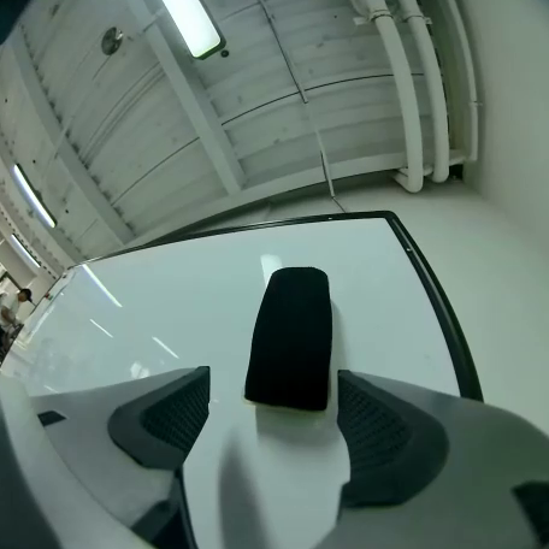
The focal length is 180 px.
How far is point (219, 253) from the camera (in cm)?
28.5
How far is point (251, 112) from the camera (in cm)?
100.9
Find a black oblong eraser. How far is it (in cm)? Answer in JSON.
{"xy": [293, 326], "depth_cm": 12.7}
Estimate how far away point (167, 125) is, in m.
1.102
